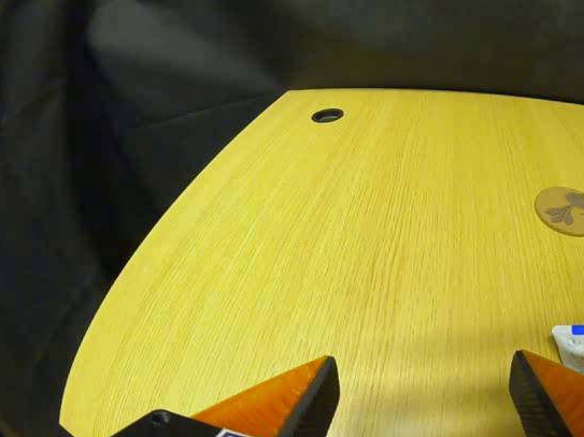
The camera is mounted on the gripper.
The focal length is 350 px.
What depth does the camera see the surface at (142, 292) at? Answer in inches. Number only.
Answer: 13.2
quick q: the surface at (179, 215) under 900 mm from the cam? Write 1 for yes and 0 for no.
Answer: 1
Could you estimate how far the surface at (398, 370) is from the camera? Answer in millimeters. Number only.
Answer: 213
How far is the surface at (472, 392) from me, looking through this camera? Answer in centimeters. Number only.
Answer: 18.3
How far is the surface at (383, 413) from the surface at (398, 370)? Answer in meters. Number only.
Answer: 0.038
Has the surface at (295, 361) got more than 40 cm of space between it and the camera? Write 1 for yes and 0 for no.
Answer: 0
